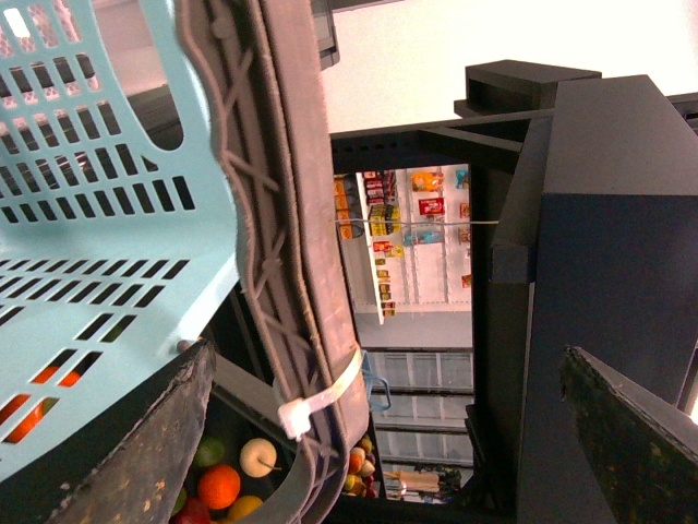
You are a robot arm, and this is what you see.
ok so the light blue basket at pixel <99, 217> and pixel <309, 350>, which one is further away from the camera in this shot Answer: My answer is the light blue basket at pixel <99, 217>.
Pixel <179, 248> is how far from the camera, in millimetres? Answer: Pixel <179, 248> sits about 309 mm away.
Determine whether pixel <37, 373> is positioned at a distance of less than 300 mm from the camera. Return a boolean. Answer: True
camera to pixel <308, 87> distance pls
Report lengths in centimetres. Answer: It's roughly 8.6 cm from the lens.
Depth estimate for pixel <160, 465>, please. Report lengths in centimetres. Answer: Roughly 7.8 cm.
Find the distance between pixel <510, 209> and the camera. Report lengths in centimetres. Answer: Estimated at 36.1 cm.
